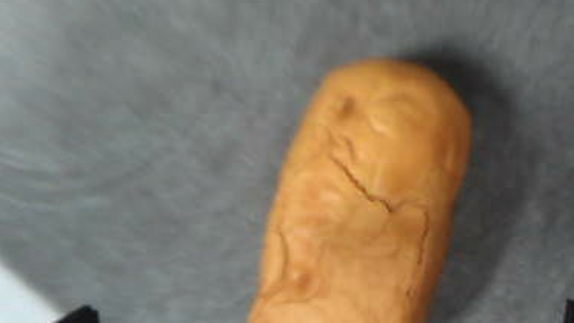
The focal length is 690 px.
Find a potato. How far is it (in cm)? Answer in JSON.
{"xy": [360, 223], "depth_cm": 17.2}
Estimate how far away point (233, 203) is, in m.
0.24
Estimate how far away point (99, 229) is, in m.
0.25
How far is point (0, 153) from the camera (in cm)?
26.9
